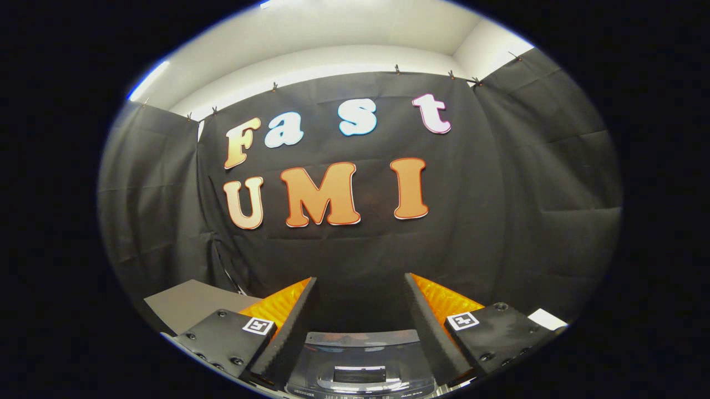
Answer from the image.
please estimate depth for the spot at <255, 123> It's 90cm away.
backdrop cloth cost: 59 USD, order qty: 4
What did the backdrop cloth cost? The backdrop cloth cost 59 USD.
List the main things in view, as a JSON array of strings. ["black cloth backdrop", "colourful cutout letters", "gripper fingers", "square black-and-white markers", "clips", "ceiling light", "pale wall", "ceiling"]
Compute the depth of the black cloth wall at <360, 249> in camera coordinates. That's 84cm.
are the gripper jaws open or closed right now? Open
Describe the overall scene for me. A fisheye view looks past a gripper's two orange and black fingers toward a space enclosed by black cloth. Large colourful cutout letters are fixed to the cloth in two rows. A pale wall and ceiling show above it.
